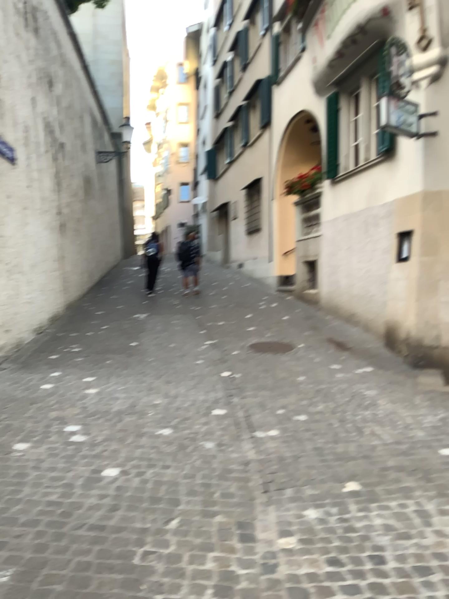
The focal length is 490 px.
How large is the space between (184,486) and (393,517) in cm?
121

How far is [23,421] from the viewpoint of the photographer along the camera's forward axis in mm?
4004

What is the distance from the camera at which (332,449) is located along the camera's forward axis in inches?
146

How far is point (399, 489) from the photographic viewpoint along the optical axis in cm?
302

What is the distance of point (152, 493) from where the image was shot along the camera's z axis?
9.53ft

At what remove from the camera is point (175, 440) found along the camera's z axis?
385 cm

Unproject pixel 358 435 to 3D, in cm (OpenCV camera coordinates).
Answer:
(108, 115, 399)

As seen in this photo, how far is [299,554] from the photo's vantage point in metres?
2.35

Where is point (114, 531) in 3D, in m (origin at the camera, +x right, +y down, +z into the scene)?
(-0.55, 1.19, 2.48)

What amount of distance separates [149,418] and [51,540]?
1969mm

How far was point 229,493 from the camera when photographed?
296cm

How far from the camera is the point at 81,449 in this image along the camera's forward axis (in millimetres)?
3514

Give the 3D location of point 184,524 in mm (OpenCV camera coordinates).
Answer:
(-203, 1208, 2586)

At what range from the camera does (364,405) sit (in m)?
4.86
